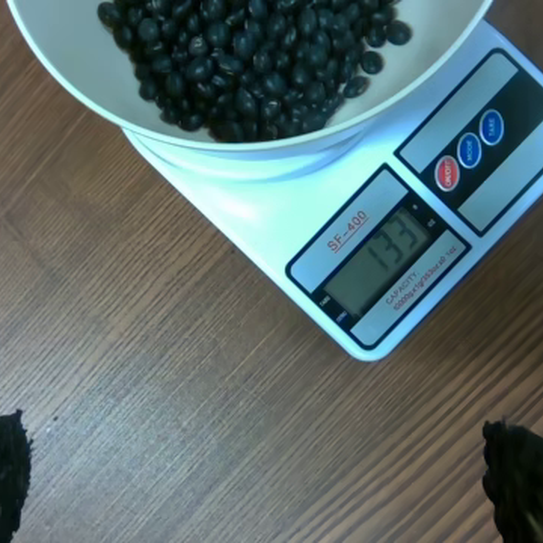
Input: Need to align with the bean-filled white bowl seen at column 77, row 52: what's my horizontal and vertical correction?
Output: left 7.0 cm, up 6.6 cm
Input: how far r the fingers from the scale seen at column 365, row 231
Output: 14.5 cm
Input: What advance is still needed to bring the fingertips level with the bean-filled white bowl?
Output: 12.6 cm
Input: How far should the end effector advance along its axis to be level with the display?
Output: 13.3 cm
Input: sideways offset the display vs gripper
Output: right 5.3 cm
